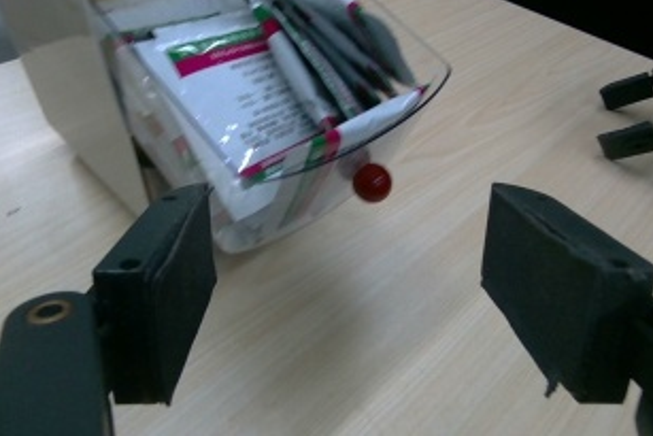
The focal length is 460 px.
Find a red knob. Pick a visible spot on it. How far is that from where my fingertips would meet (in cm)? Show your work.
Where the fingertips would meet: pixel (352, 211), depth ≈ 11.4 cm
Red knob: pixel (371, 177), depth ≈ 21.0 cm
Ahead = object depth − fingertip depth = 21.0 − 11.4 = 9.6 cm
Right of the fingertips ≈ 1.7 cm
Down from the fingertips ≈ -0.9 cm
Total distance = √(ahead² + right² + down²) = √(9.6² + 1.7² + (-0.9)²) = 9.8 cm
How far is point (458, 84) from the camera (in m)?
0.465
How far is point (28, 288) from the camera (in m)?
0.270
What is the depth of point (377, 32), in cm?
20.5
